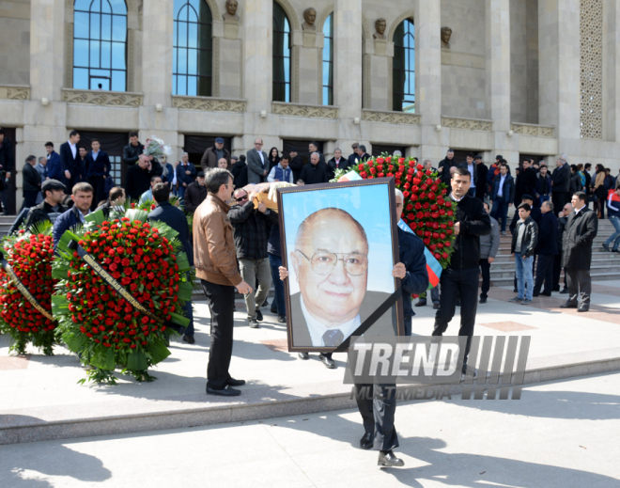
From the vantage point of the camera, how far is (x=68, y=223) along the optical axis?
676 cm

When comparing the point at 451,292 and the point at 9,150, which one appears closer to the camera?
the point at 451,292

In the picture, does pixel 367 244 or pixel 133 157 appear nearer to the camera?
pixel 367 244

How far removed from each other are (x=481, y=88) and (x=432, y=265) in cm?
2861

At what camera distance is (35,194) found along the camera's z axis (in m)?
15.6

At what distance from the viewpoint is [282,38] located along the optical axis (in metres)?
28.0

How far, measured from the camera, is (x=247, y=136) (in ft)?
74.8

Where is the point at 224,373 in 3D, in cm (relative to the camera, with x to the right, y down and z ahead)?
(-84, 127, 551)

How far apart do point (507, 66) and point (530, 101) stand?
5.91 meters

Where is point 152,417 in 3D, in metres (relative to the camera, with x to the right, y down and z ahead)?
(-1.40, 1.55, 5.01)

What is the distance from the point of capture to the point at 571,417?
17.6ft

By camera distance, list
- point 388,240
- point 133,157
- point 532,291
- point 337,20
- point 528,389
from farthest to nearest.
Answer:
point 337,20 → point 133,157 → point 532,291 → point 528,389 → point 388,240

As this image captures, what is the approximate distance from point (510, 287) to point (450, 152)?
658 cm

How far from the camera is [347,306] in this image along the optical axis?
456cm

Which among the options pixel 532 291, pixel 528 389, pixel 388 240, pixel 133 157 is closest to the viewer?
pixel 388 240

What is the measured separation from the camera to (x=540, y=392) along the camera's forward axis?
20.3ft

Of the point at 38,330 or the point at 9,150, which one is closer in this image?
the point at 38,330

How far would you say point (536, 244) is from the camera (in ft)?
41.0

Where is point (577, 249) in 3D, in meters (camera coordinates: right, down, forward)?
(5.32, 0.11, 11.16)

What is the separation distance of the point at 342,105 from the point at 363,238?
20731mm

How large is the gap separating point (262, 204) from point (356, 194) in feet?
11.1

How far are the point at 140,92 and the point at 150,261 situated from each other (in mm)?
18104

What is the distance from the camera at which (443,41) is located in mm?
30562
